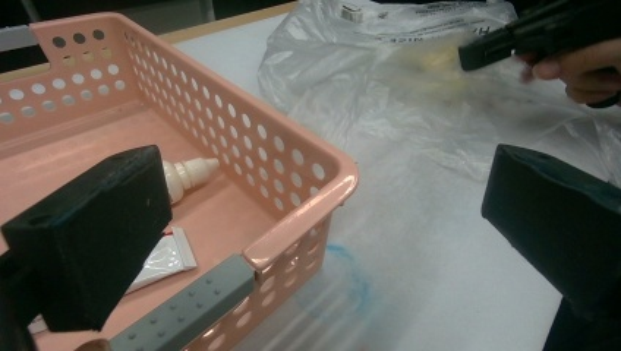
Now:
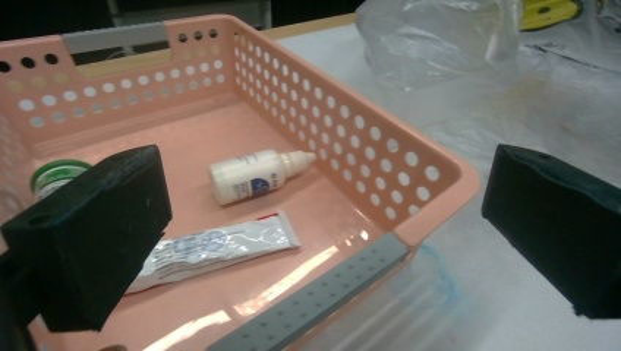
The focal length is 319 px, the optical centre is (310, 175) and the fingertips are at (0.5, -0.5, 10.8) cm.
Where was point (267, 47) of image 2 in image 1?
[154, 47]
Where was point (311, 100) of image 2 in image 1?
[202, 101]
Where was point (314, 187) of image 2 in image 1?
[221, 196]
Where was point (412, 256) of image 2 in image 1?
[318, 262]
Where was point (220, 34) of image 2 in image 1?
[108, 35]
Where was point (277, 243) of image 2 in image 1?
[169, 267]
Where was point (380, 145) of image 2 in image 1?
[269, 144]
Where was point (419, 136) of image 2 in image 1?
[300, 131]
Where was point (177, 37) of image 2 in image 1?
[52, 41]
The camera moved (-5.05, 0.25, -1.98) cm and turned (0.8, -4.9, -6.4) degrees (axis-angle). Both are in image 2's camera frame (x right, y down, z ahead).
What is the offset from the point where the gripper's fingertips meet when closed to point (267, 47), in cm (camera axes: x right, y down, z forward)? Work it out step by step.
In image 1: (154, 47)
Lens distortion: small
Without the rotation = (154, 47) rotated by (-0.8, 4.9, 6.4) degrees = (201, 42)
Shift in x = 201 − 267 = -66 px
Pixels from centre = 201 − 310 = -109 px
Depth = (focal length × move right − pixels from centre × move ahead) ÷ shift = (319 × (-5.05) − (-109) × (-1.98)) ÷ (-66) = (-1610.95 − 215.82) ÷ (-66) = -1826.77 ÷ (-66) = 27.7 cm
Right of the camera = (x − centre x) × depth ÷ focal length = (267 − 310) × 27.7 ÷ 319 = -3.7 cm
Down from the camera = (y − centre y) × depth ÷ focal length = (47 − 175) × 27.7 ÷ 319 = -11.1 cm
Offset = (right, down, depth) − fingertips = (-3.7, -11.1, 27.7) − (0.5, -0.5, 10.8) = (-4.2, -10.6, 16.9) cm
Between the fingers? no
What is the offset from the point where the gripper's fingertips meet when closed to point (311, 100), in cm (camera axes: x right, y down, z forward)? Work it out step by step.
In image 1: (202, 101)
Lens distortion: small
Without the rotation = (202, 101) rotated by (-0.8, 4.9, 6.4) degrees = (240, 98)
Shift in x = 240 − 311 = -71 px
Pixels from centre = 240 − 310 = -70 px
Depth = (focal length × move right − pixels from centre × move ahead) ÷ shift = (319 × (-5.05) − (-70) × (-1.98)) ÷ (-71) = (-1610.95 − 138.6) ÷ (-71) = -1749.55 ÷ (-71) = 24.6 cm
Right of the camera = (x − centre x) × depth ÷ focal length = (311 − 310) × 24.6 ÷ 319 = 0.1 cm
Down from the camera = (y − centre y) × depth ÷ focal length = (100 − 175) × 24.6 ÷ 319 = -5.8 cm
Offset = (right, down, depth) − fingertips = (0.1, -5.8, 24.6) − (0.5, -0.5, 10.8) = (-0.4, -5.3, 13.8) cm
Between the fingers? no
